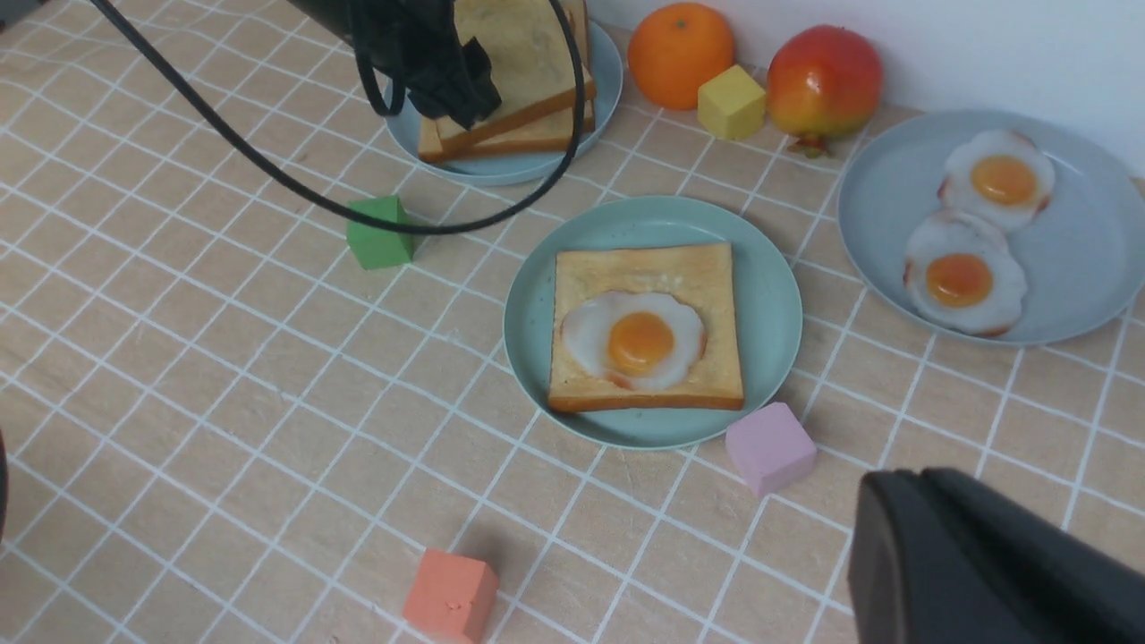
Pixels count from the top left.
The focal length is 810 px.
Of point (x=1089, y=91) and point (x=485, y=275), point (x=485, y=275) is lower.
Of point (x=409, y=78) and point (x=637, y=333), point (x=409, y=78) is higher.
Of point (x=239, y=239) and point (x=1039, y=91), point (x=239, y=239) is lower.
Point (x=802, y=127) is 1.3 in above the table.
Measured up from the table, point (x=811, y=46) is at 3.0 in.
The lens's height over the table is 17.7 in.
